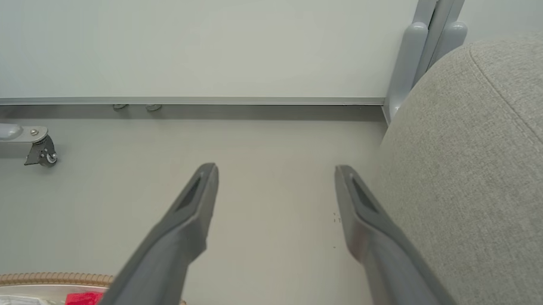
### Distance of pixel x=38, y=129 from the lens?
59.3 cm

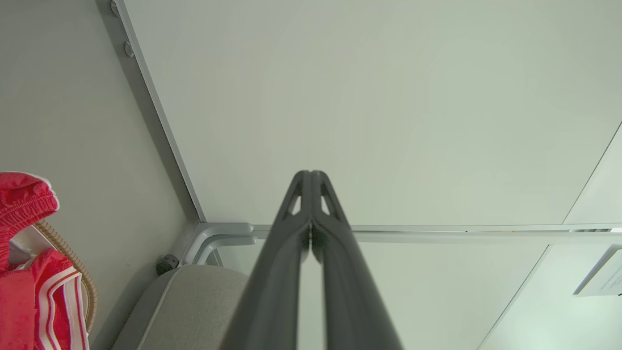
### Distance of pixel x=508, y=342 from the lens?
131.9 cm

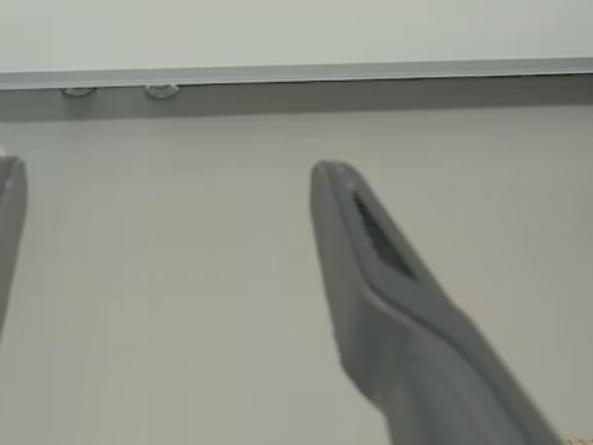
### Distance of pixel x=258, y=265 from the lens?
64.6 cm

